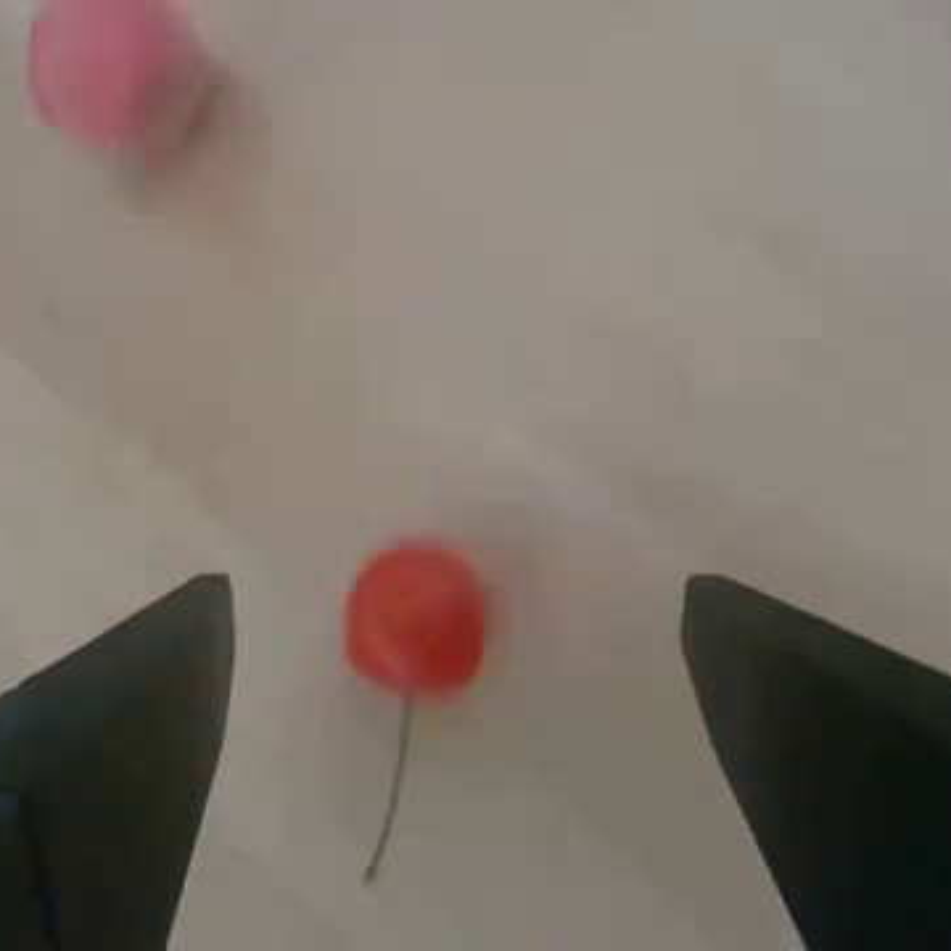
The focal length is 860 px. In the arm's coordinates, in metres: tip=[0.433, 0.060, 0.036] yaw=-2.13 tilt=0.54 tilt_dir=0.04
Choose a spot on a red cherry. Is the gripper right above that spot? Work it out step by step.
Red cherry: at (418, 616)
Going straight down, the gripper lands at: (542, 604)
Gap right in the picture ≈ -0.017 m
Gap up in the picture ≈ -0.001 m
Picture right, in the arm's axes = (cos(yaw), sin(yaw)) = (cos(-2.13), sin(-2.13)) = (-0.531, -0.848)
Picture up, in the arm's axes = (-sin(yaw), cos(yaw)) = (0.848, -0.531)
Move = gap right * picture right + gap up * picture up = -0.017 * (-0.531, -0.848) + (-0.001) * (0.848, -0.531) = (0.008, 0.015) m
New position = tip + move = (0.433, 0.060) + (0.008, 0.015) = (0.441, 0.075) m
Length of the move = sqrt(0.008^2 + 0.015^2) = 0.017 m
Lined up (within 0.02 m)? 0.017 < 0.02, so yes
